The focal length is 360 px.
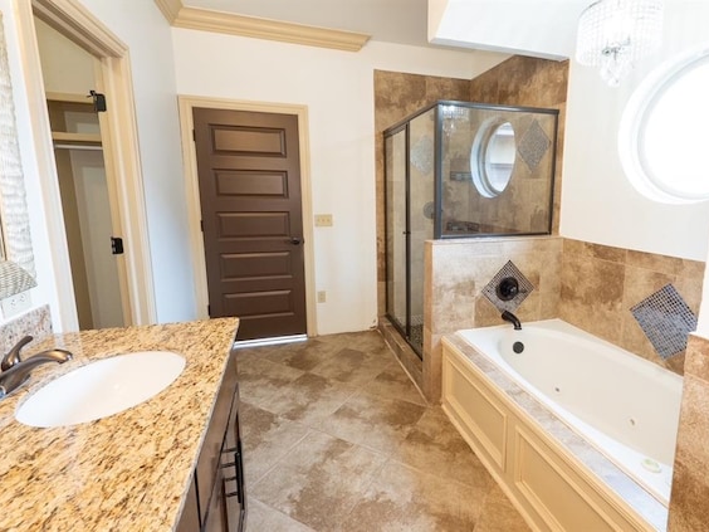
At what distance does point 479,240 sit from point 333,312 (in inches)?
65.2

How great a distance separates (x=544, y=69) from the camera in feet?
7.96

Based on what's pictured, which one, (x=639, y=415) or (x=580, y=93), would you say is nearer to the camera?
(x=639, y=415)

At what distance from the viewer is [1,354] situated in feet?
3.30

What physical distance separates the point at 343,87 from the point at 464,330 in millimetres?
2259

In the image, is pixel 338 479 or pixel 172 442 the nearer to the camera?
pixel 172 442

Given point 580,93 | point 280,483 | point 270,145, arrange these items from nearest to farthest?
point 280,483, point 580,93, point 270,145

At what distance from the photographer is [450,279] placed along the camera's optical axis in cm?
218

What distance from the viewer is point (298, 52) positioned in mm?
2982

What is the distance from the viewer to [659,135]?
183 cm

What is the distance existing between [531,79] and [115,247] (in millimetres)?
2896

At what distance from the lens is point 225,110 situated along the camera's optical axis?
291cm

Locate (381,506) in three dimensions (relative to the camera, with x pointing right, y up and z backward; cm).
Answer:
(12, -103, -156)

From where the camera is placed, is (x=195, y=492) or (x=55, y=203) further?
(x=55, y=203)

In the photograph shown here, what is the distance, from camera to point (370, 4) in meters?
2.51

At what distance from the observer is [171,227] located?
2.51 metres

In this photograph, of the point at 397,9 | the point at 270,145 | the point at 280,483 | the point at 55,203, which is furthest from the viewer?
the point at 270,145

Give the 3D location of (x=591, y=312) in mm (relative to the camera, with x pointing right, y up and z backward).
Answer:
(1446, -284, -2181)

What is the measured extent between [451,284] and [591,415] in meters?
1.02

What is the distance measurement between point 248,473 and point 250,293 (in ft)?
5.48

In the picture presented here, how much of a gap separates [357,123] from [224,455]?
9.27 ft

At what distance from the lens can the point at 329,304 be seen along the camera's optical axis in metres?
3.40

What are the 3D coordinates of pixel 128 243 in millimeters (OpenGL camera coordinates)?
(-1207, 121, -1963)
